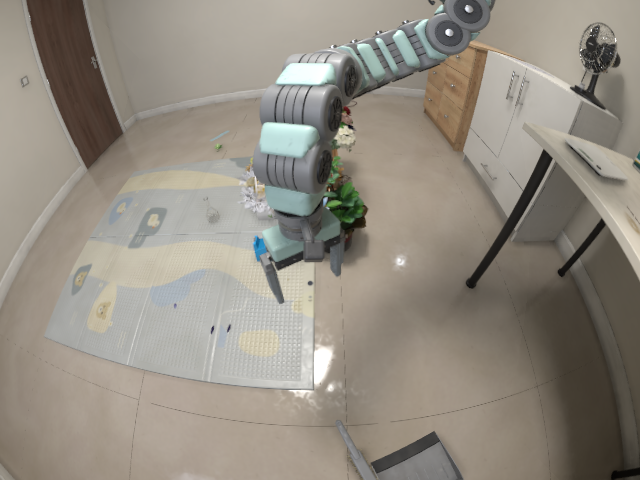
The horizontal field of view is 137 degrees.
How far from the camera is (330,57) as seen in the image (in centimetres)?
27.5

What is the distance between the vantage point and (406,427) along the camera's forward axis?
0.71 metres

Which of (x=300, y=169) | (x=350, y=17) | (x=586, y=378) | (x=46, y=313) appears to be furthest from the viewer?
(x=350, y=17)

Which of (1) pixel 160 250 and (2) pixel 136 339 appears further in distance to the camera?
(1) pixel 160 250

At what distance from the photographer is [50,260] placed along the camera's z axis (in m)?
1.21

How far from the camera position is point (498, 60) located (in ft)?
3.41

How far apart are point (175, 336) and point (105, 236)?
0.96 metres

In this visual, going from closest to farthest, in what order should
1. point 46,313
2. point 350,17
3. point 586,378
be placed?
point 586,378, point 46,313, point 350,17

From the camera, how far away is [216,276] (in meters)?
1.13

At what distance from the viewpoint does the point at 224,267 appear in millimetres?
1160

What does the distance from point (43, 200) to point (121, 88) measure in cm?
174.7

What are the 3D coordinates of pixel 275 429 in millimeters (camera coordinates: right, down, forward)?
(-148, 629, 724)

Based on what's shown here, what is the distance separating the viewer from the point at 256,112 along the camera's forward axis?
93.27 inches

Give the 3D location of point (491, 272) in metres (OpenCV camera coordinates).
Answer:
(0.826, 0.157, 1.099)

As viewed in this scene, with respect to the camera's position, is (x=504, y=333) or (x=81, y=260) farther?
(x=81, y=260)

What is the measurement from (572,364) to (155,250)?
2150mm

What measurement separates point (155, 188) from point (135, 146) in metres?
1.08

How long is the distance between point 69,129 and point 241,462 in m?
3.02

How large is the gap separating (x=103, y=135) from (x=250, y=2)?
213.9 cm

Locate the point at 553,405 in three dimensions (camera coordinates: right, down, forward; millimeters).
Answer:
(958, 679, 642)

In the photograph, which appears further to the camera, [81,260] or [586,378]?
[81,260]

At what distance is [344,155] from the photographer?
1.76 metres

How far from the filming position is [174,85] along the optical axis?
8.114 feet
